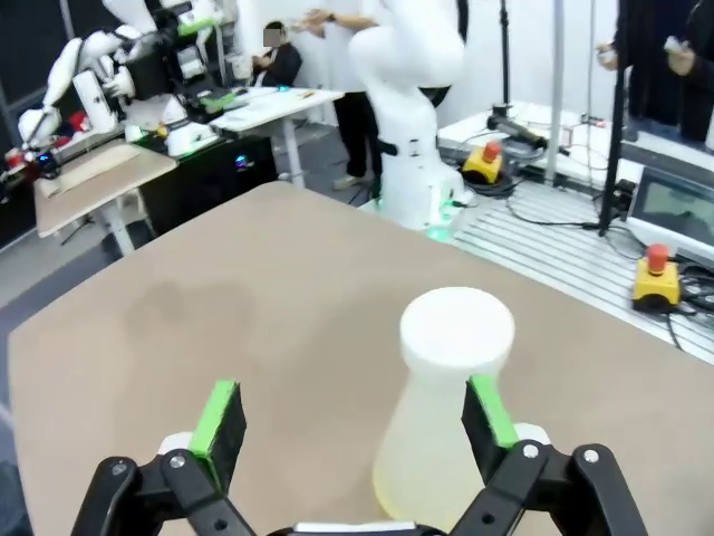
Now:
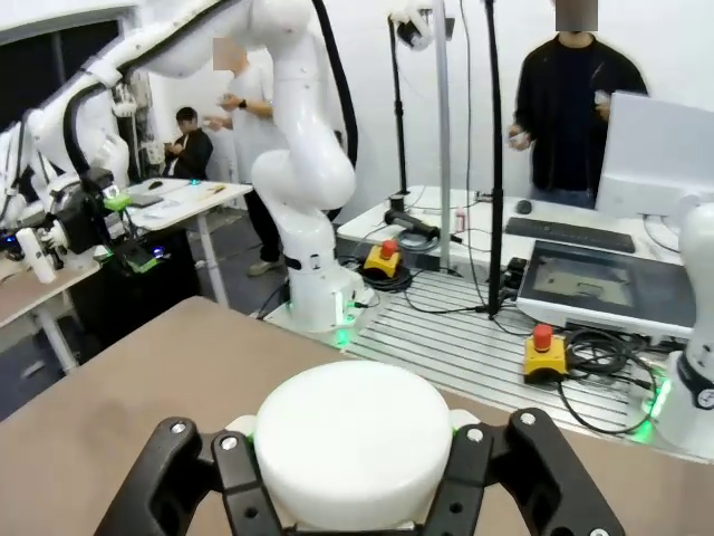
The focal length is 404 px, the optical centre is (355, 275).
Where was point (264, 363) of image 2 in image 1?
[350, 246]
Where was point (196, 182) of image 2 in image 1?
[284, 89]
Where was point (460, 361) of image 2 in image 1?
[564, 276]
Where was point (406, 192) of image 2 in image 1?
[509, 104]
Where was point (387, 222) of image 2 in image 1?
[490, 128]
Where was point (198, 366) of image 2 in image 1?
[272, 247]
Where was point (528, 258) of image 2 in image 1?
[637, 182]
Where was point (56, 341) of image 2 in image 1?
[127, 240]
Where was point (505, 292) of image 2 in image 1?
[614, 211]
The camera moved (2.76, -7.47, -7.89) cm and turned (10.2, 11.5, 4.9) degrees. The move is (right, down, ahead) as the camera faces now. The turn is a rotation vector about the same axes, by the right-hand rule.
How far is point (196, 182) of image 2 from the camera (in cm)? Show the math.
In image 1: (284, 89)
Lens distortion: too large to triangulate
Depth ≈ 222.6 cm
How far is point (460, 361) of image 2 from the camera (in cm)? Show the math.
In image 1: (564, 276)
Lens distortion: too large to triangulate
Depth ≈ 78.2 cm
